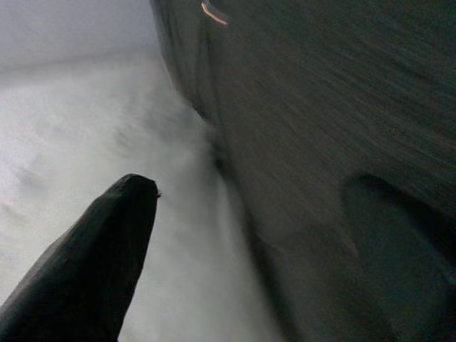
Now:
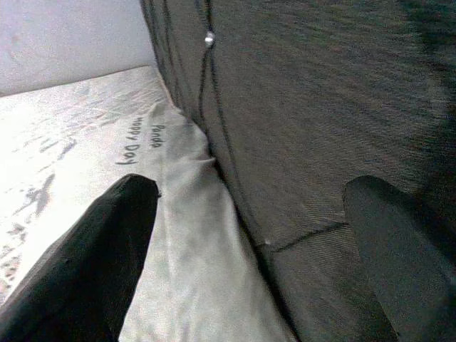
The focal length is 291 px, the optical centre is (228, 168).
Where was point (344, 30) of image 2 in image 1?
out of view
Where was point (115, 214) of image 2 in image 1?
on the gripper
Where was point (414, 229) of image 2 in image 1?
on the gripper
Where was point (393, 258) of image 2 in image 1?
on the gripper
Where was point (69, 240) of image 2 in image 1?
on the gripper
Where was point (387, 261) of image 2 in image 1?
on the gripper
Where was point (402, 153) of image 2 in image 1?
out of view
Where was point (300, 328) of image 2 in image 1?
out of view
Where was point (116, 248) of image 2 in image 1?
on the gripper
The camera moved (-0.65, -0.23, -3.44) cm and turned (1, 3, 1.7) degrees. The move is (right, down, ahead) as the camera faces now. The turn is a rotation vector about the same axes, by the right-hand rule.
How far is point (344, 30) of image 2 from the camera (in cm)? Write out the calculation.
In image 1: out of view, so can't triangulate
Estimated depth ≈ 11.1 cm
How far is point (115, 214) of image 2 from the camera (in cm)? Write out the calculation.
In image 1: it moves with the camera, so can't triangulate
Estimated depth ≈ 7.3 cm
